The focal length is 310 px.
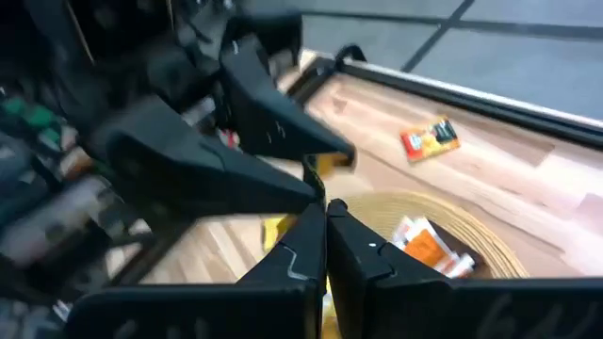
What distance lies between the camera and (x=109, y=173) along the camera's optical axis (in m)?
0.12

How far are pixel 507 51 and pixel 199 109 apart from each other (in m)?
1.86

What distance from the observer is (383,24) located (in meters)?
2.26

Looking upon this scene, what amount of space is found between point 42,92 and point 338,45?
246.8cm

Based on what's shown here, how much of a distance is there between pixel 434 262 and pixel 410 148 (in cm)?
20.9

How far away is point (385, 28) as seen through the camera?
7.260 ft

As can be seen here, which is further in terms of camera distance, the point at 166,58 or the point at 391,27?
the point at 391,27

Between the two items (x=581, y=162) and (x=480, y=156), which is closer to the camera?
(x=581, y=162)

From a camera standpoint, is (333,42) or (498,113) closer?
(498,113)

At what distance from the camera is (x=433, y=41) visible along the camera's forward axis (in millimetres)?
1881

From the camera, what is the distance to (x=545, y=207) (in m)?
0.35

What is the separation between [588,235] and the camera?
1.045 feet

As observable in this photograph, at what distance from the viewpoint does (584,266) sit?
30.7 cm

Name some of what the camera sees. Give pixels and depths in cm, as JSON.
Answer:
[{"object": "orange sachet", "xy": [431, 137], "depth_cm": 47.9}]

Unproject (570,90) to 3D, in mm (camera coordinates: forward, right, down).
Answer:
(1277, 1138, -320)

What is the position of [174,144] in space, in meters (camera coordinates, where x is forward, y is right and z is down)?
(0.119, -0.048, -0.009)

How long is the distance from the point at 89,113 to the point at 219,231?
0.50 metres

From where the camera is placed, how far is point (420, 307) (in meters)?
0.04
